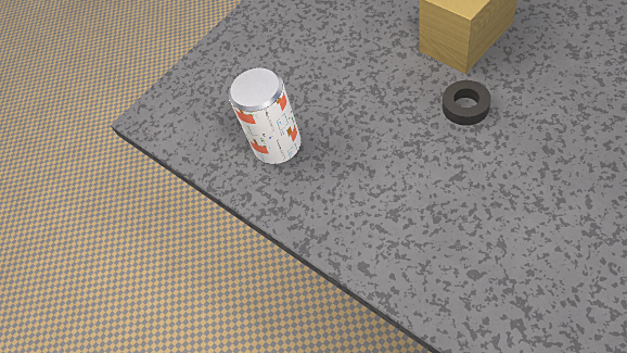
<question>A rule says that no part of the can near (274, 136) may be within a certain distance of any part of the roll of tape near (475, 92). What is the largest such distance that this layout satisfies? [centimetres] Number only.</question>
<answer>19.2</answer>
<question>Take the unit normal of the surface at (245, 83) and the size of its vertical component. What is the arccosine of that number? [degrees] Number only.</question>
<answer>0</answer>
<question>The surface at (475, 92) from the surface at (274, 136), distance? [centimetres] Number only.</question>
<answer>26.8</answer>
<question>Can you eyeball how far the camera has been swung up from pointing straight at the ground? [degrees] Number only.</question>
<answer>32</answer>
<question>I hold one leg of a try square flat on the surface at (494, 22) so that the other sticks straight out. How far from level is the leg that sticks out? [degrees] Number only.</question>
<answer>0</answer>
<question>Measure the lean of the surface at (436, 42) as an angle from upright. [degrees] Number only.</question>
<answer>0</answer>
